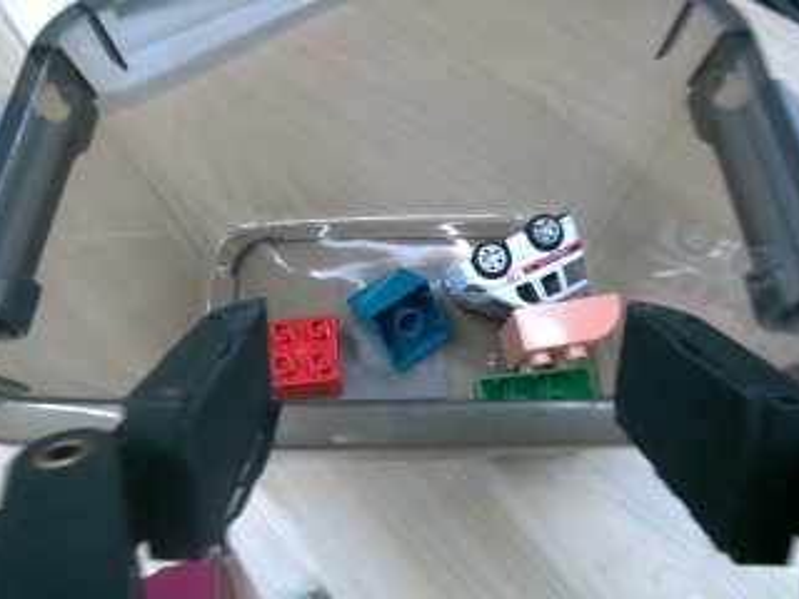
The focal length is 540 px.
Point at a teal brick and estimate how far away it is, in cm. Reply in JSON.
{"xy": [403, 315], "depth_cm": 24.4}
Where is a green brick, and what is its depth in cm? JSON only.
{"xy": [535, 385], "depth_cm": 22.6}
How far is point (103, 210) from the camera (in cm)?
20.9
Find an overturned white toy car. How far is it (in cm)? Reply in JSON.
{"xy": [518, 268], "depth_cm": 23.5}
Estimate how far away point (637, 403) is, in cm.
9.0
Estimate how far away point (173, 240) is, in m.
0.259
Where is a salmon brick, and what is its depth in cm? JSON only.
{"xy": [558, 333], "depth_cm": 22.9}
